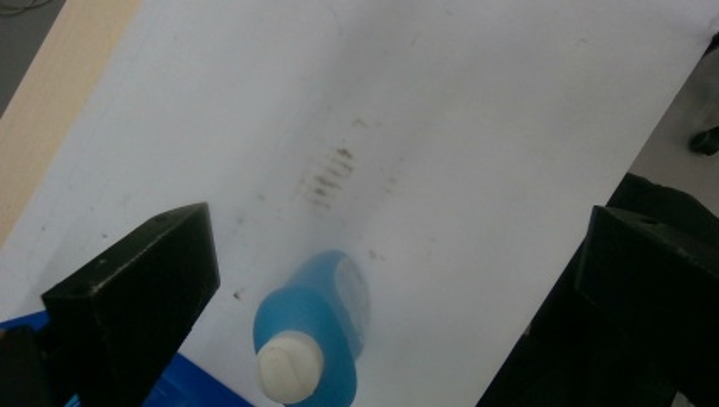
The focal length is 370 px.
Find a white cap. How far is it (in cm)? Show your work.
Pixel: (290, 356)
Endpoints: (260, 367), (323, 367)
Size in pixels = 323 - 260 = 63 px
Physical size ≈ 3.0 cm
Depth = focal length * physical size / size in pixels = 370 * 3.0 / 63 = 17.6 cm
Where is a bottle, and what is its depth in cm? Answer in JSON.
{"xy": [312, 316], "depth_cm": 20.1}
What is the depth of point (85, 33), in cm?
38.6
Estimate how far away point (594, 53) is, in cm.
34.4
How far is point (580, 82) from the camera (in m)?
0.346
